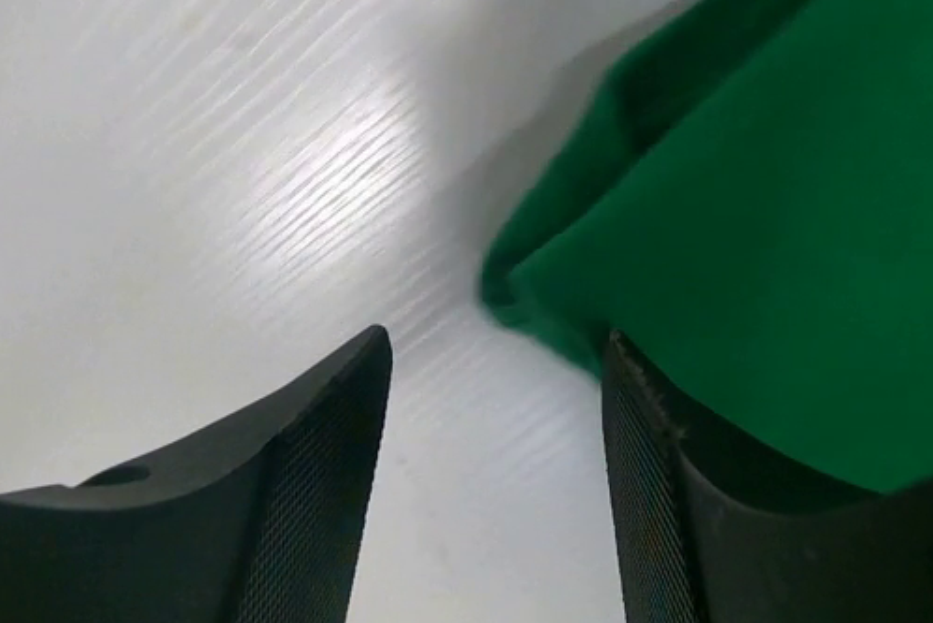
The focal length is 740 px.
Sideways adjustment for the fabric at pixel (832, 193) (cm)? Digits only. Positive means right.
Answer:
7.8
Suppose you drive the end effector forward by 2 centimeters. Would you still come up short of the fabric at pixel (832, 193)? Yes or no?
Answer:
Yes
